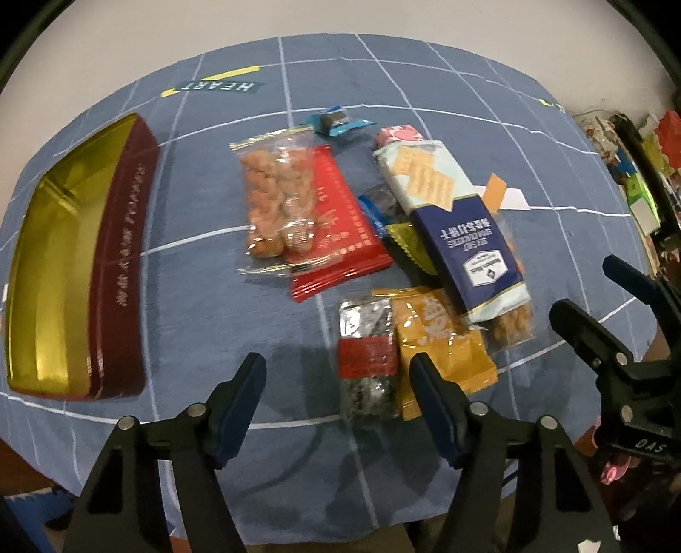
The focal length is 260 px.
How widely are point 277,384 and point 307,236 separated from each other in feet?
0.281

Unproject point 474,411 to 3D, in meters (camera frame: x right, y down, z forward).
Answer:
(0.044, 0.040, 0.071)

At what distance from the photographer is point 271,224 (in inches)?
5.41

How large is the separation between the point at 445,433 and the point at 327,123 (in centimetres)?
21.0

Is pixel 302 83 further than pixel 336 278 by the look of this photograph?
Yes

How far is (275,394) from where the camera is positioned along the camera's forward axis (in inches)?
5.51

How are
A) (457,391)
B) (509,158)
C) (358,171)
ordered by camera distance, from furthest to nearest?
1. (509,158)
2. (358,171)
3. (457,391)

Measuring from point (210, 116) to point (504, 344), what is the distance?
0.323 m

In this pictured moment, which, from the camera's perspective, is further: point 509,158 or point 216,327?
point 509,158

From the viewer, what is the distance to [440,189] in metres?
0.136

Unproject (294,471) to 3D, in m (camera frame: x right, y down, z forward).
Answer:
(-0.027, 0.108, 0.127)

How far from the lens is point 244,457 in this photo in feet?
0.417

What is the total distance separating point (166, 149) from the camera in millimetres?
189

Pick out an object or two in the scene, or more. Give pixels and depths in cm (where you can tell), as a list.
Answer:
- red packet (341, 238): 15.4 cm
- blue cracker pack (456, 221): 13.1 cm
- orange packet (443, 340): 13.1 cm
- silver-red packet (368, 362): 11.6 cm
- clear nut bag (277, 200)
- open red toffee tin (64, 277)

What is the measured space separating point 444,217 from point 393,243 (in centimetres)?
4.6

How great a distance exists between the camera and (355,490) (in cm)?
12.5

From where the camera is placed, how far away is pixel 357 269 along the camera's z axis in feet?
0.517

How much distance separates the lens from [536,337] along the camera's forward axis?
160mm
